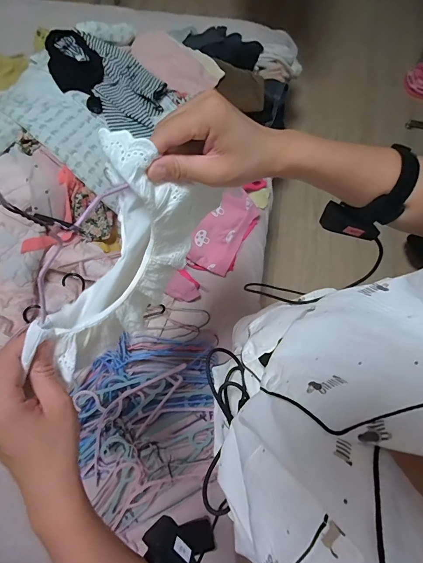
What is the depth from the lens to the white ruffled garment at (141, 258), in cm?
32.1
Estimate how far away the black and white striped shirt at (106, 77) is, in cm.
86.7
